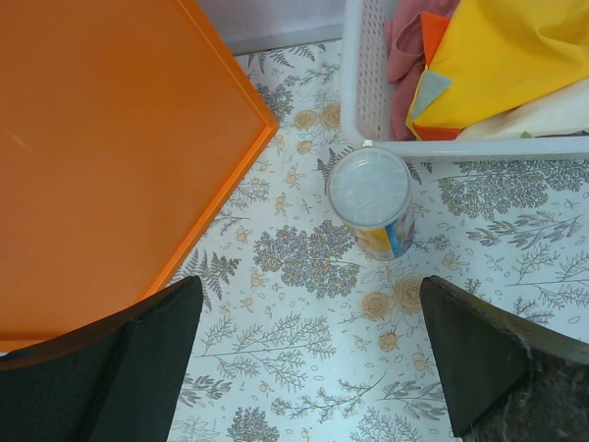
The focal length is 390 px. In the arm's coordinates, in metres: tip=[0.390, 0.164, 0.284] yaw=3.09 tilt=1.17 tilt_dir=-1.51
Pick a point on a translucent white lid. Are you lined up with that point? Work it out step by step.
Translucent white lid: pixel (370, 192)
Spot straight below the gripper: (385, 324)
Gap right in the picture: about 0.007 m (measured parallel to the ground, though from here the point appears left of the landing spot)
Gap up in the picture: about 0.090 m
Picture right, in the arm's axes = (cos(yaw), sin(yaw)) = (cos(3.09), sin(3.09)) = (-0.999, 0.052)
Picture up, in the arm's axes = (-sin(yaw), cos(yaw)) = (-0.052, -0.999)
Move = gap right * picture right + gap up * picture up = 0.007 * (-0.999, 0.052) + 0.090 * (-0.052, -0.999) = (-0.012, -0.090) m
Target = tip + move = (0.390, 0.164) + (-0.012, -0.090) = (0.378, 0.074) m
Distance to move = sqrt((-0.012)^2 + (-0.090)^2) = 0.091 m
Lined up (within 0.02 m)? 0.091 >= 0.02, so no
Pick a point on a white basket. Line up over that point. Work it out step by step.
White basket: pixel (365, 90)
Spot straight below the gripper: (385, 324)
Gap right in the picture: about 0.000 m
Gap up in the picture: about 0.224 m
Picture right, in the arm's axes = (cos(yaw), sin(yaw)) = (cos(3.09), sin(3.09)) = (-0.999, 0.052)
Picture up, in the arm's axes = (-sin(yaw), cos(yaw)) = (-0.052, -0.999)
Move = gap right * picture right + gap up * picture up = 0.000 * (-0.999, 0.052) + 0.224 * (-0.052, -0.999) = (-0.012, -0.224) m
Target = tip + move = (0.390, 0.164) + (-0.012, -0.224) = (0.378, -0.060) m
Distance to move = sqrt((-0.012)^2 + (-0.224)^2) = 0.224 m
Lined up to begin with (within 0.02 m)? 0.224 >= 0.02, so no
